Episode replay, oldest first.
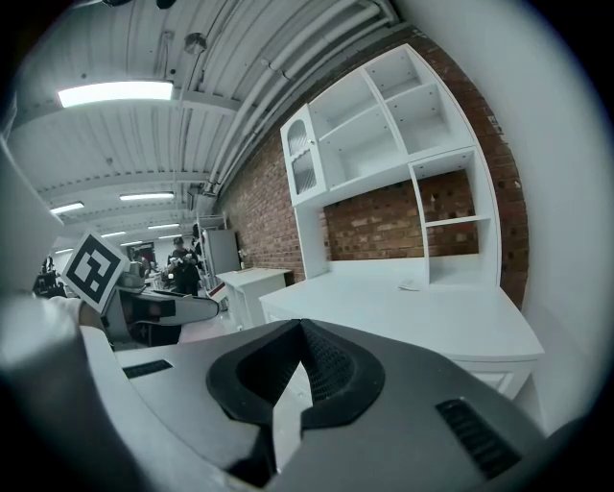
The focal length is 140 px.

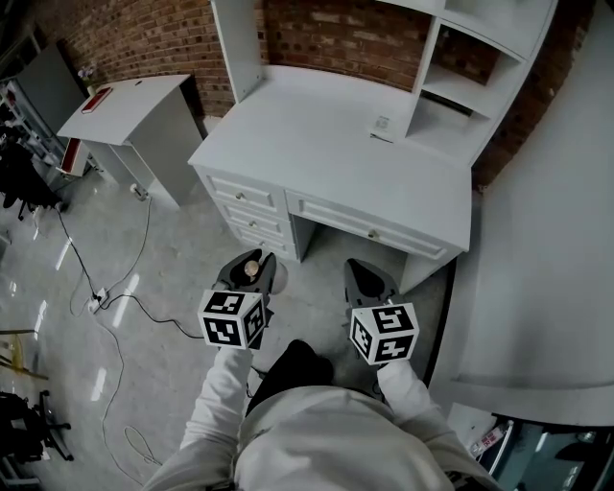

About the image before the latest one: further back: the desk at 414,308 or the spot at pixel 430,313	desk at 414,308
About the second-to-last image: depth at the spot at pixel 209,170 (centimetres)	262
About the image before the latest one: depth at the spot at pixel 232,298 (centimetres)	168
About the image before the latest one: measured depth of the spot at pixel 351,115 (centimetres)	78
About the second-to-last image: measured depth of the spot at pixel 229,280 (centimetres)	147
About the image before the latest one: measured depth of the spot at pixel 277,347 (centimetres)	8
